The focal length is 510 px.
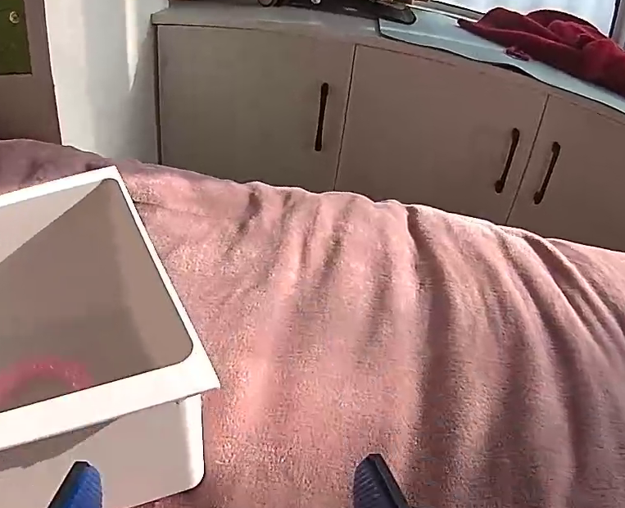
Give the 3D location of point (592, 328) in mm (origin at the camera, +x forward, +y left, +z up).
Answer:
(352, -224, -48)

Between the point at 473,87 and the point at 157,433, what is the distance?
81.6 cm

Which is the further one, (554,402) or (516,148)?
(516,148)

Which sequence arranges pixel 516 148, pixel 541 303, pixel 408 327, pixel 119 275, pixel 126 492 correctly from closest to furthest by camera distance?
pixel 126 492, pixel 119 275, pixel 408 327, pixel 541 303, pixel 516 148

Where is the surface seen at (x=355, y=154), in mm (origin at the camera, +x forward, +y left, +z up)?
(931, -82, 186)

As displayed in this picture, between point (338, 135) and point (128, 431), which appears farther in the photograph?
point (338, 135)

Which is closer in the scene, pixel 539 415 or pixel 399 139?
pixel 539 415

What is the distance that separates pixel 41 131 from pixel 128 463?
1.809ft

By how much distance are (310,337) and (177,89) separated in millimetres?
730

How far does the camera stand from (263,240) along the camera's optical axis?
0.393 m

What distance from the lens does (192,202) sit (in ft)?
1.458

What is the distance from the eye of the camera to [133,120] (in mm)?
830

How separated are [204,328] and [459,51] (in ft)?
2.440

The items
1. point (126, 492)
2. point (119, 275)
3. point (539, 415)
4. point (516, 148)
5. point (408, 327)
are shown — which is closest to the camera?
point (126, 492)

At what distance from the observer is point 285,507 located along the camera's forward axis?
0.223 m

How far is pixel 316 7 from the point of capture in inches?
38.33

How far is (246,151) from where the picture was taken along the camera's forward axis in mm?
954

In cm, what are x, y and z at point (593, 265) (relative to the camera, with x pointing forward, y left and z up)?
(43.1, -27.1, -0.1)

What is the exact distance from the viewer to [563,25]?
1.053 m

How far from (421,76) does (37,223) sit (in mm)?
724

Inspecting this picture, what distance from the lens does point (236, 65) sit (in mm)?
859

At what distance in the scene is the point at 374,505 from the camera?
0.325 feet
